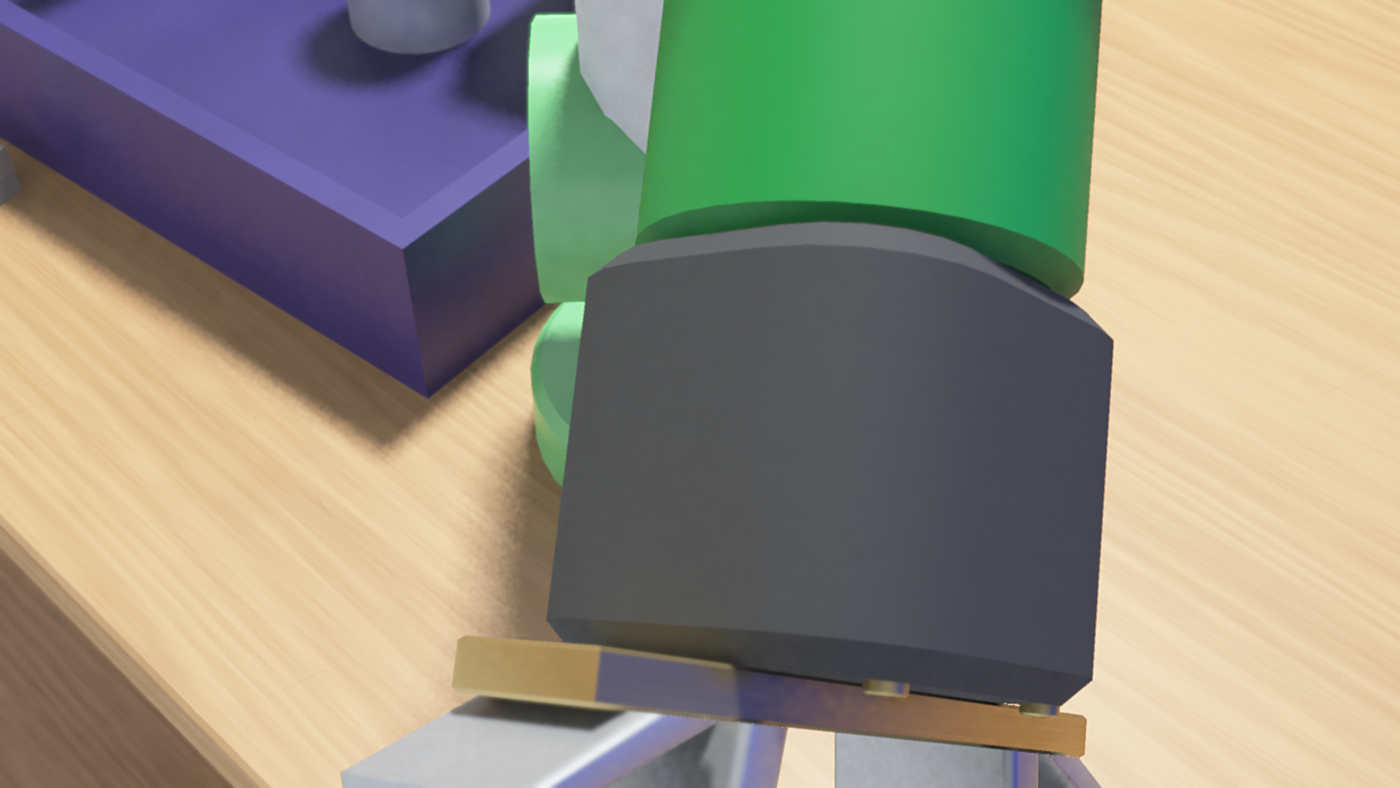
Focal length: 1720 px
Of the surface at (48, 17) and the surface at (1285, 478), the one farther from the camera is the surface at (48, 17).
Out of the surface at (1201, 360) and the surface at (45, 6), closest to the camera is the surface at (1201, 360).
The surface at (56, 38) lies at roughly 68.9 cm from the camera.
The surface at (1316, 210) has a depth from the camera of 72.8 cm.
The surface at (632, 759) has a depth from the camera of 16.7 cm.
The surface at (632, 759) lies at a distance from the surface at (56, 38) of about 60.7 cm.
